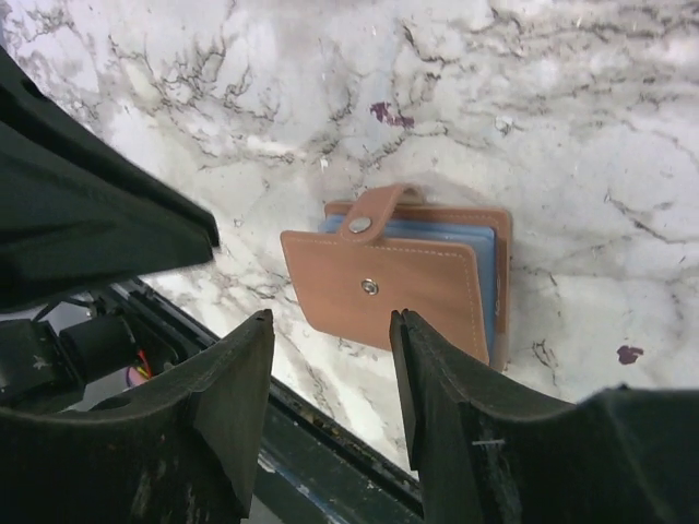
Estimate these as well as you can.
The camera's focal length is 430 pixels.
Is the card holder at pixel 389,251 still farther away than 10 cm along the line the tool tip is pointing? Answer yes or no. no
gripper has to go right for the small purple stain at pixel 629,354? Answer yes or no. yes
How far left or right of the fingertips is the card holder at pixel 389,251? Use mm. right by 22
